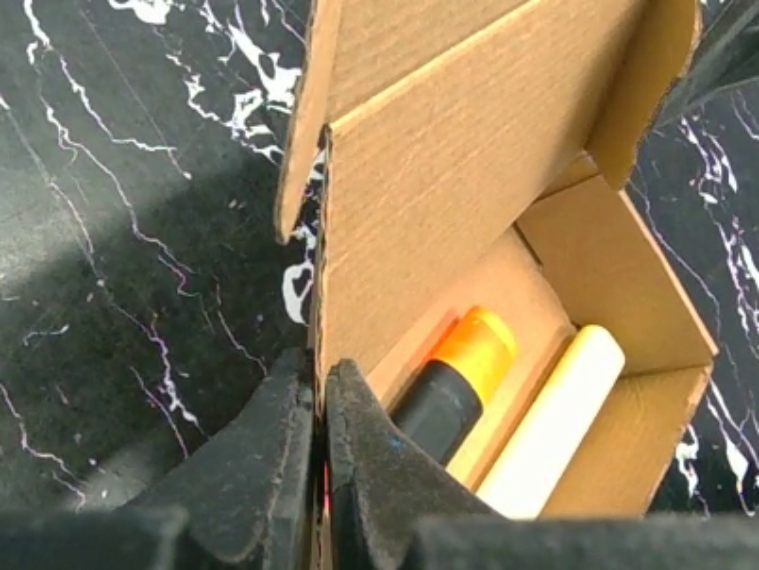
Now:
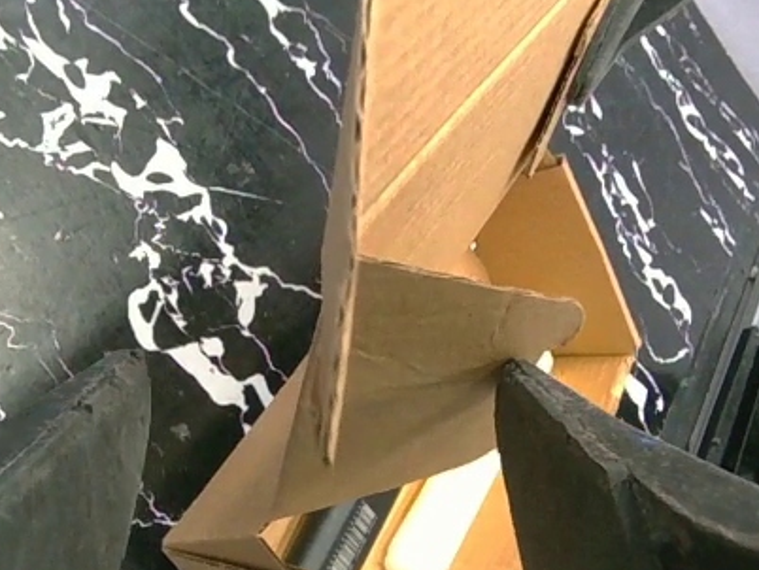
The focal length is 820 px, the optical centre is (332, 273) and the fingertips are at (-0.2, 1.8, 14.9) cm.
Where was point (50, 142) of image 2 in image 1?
[238, 120]
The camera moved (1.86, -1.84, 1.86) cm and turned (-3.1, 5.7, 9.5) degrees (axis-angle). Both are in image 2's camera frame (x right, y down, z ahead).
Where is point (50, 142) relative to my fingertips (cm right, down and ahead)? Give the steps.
Match in image 1: (238, 120)
Lens distortion: small
Corrected for the turn = (238, 120) rotated by (3.1, -5.7, -9.5) degrees = (124, 96)
Disparity in x = 124 - 50 = 74 px
Pixels from centre = 124 - 332 = -208 px
Depth = (focal length * move right - pixels from centre * move ahead) / disparity = (820 * 1.86 - (-208) * 1.86) / 74 = (1525.2 - (-386.88)) / 74 = 1912.08 / 74 = 25.8 cm
Right of the camera = (x - centre x) * depth / focal length = (50 - 332) * 25.8 / 820 = -8.9 cm
Down from the camera = (y - centre y) * depth / focal length = (142 - 273) * 25.8 / 820 = -4.1 cm
From the fingertips = (right, down, depth) - fingertips = (-8.9, -4.1, 25.8) - (-0.2, 1.8, 14.9) = (-8.7, -5.9, 10.9) cm
Would closing now pinch that exact spot? no
